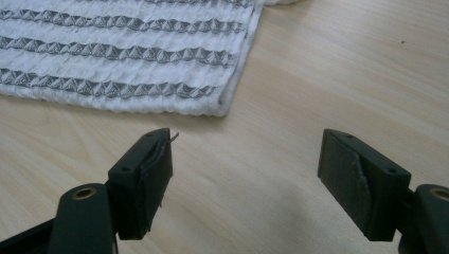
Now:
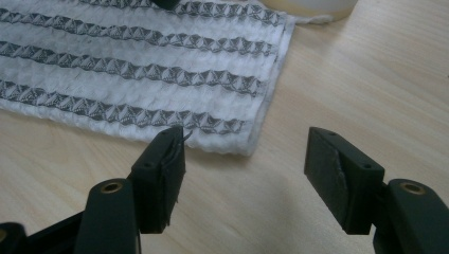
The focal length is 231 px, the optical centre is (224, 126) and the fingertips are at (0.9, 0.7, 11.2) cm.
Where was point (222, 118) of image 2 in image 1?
[196, 87]
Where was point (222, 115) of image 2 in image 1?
[197, 84]
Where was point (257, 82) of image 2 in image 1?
[228, 55]
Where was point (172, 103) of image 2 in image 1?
[152, 77]
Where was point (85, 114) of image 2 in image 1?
[74, 91]
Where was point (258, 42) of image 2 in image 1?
[230, 22]
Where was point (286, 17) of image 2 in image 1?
out of view
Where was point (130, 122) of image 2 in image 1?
[115, 95]
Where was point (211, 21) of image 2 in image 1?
[187, 7]
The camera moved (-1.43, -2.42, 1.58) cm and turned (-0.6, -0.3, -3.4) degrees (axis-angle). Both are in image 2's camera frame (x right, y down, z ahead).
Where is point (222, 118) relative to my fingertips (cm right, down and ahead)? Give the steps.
In image 1: (196, 87)
Lens distortion: small
Corrected for the turn = (196, 87) rotated by (0.6, 0.3, 3.4) degrees = (200, 83)
Shift in y = 83 − 118 = -35 px
Pixels from centre = 83 − 126 = -43 px
Depth = (focal length × move down − pixels from centre × move ahead) / shift = (231 × (-2.42) − (-43) × 1.58) / (-35) = (-559.02 − (-67.94)) / (-35) = -491.08 / (-35) = 14.0 cm
Right of the camera = (x − centre x) × depth / focal length = (222 − 224) × 14.0 / 231 = -0.1 cm
Down from the camera = (y − centre y) × depth / focal length = (118 − 126) × 14.0 / 231 = -0.5 cm
From the fingertips = (right, down, depth) − fingertips = (-0.1, -0.5, 14.0) − (0.9, 0.7, 11.2) = (-1.0, -1.2, 2.8) cm
Between the fingers? no
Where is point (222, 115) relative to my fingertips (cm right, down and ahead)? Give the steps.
In image 1: (197, 84)
Lens distortion: small
Corrected for the turn = (197, 84) rotated by (0.6, 0.3, 3.4) degrees = (201, 80)
Shift in y = 80 − 115 = -35 px
Pixels from centre = 80 − 126 = -46 px
Depth = (focal length × move down − pixels from centre × move ahead) / shift = (231 × (-2.42) − (-46) × 1.58) / (-35) = (-559.02 − (-72.68)) / (-35) = -486.34 / (-35) = 13.9 cm
Right of the camera = (x − centre x) × depth / focal length = (222 − 224) × 13.9 / 231 = -0.1 cm
Down from the camera = (y − centre y) × depth / focal length = (115 − 126) × 13.9 / 231 = -0.7 cm
From the fingertips = (right, down, depth) − fingertips = (-0.1, -0.7, 13.9) − (0.9, 0.7, 11.2) = (-1.0, -1.4, 2.7) cm
Between the fingers? no
